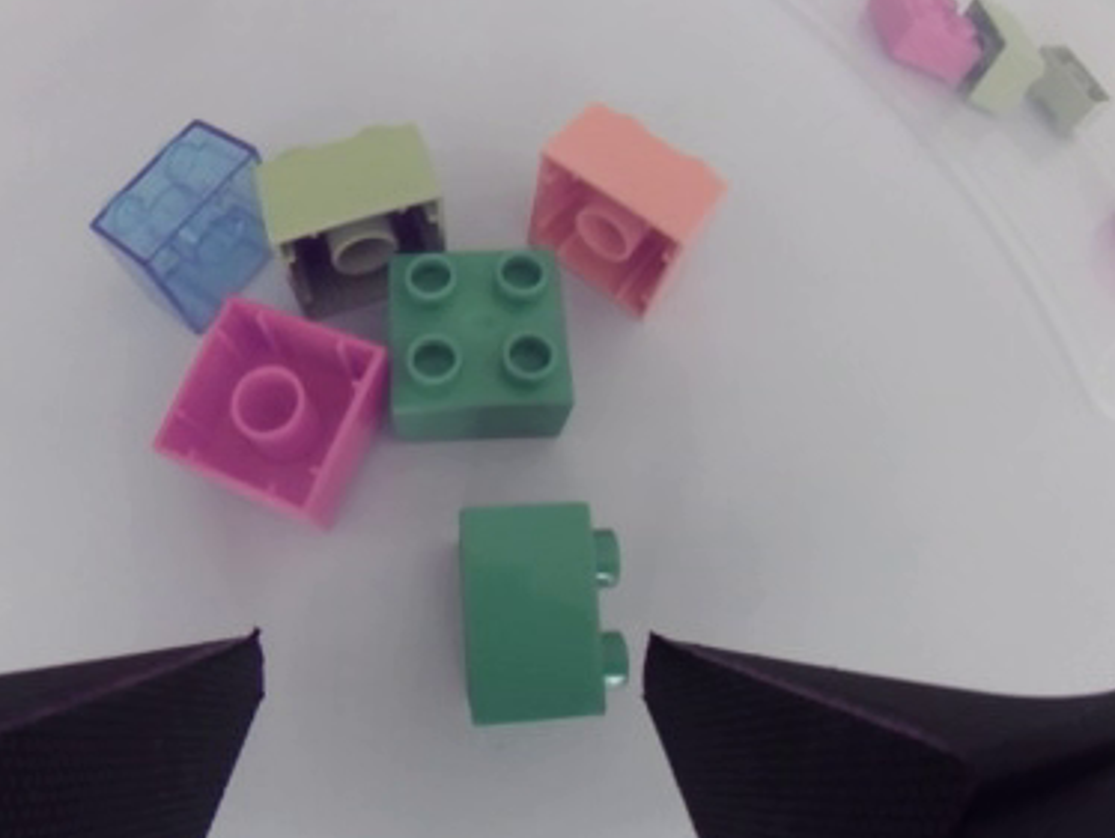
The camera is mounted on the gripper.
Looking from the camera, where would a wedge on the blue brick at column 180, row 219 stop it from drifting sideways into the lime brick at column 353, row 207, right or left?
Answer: right
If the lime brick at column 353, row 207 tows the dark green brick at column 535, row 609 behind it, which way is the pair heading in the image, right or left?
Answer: left
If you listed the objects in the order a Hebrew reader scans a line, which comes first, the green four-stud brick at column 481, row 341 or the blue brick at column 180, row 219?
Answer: the green four-stud brick
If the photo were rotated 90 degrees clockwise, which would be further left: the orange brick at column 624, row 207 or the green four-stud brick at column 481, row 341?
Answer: the green four-stud brick
